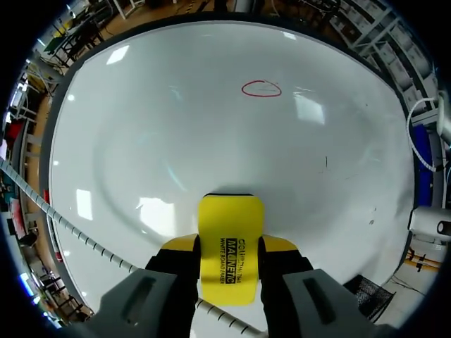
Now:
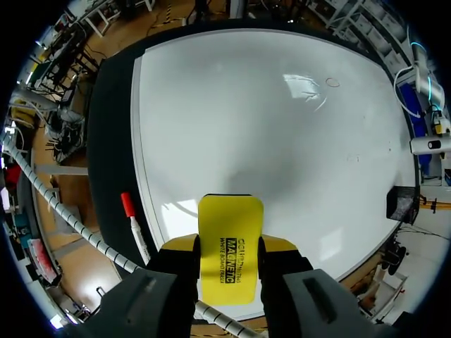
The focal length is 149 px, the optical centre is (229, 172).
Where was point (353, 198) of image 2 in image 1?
hidden
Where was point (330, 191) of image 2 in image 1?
hidden
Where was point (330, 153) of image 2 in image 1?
[182, 223]
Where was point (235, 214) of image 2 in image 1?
moved
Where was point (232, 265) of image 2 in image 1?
moved
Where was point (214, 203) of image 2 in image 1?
moved
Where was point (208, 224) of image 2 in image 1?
moved
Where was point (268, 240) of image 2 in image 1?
on the gripper
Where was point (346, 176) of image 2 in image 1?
hidden
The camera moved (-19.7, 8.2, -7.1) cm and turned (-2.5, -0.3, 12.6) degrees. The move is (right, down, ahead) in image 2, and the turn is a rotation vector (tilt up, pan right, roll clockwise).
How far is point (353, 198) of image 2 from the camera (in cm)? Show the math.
In image 1: hidden, so can't triangulate
Depth by eye: about 20.1 cm
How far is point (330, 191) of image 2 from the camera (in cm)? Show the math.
In image 1: hidden, so can't triangulate
Depth by eye: about 19.9 cm
